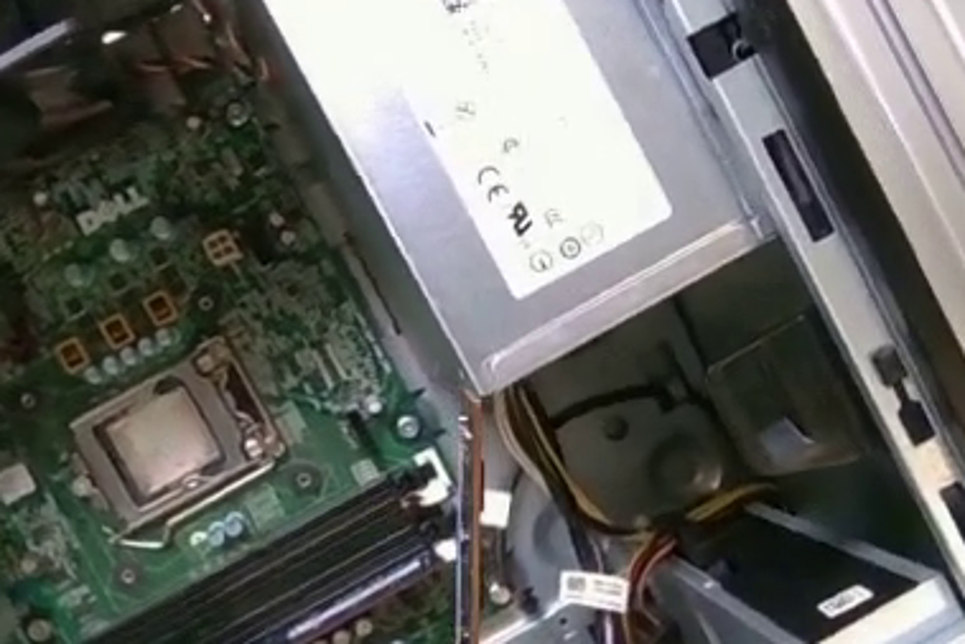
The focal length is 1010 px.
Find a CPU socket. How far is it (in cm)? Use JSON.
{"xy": [187, 436], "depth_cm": 36.9}
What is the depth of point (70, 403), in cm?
37.1
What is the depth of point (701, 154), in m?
0.236
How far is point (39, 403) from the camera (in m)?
0.371
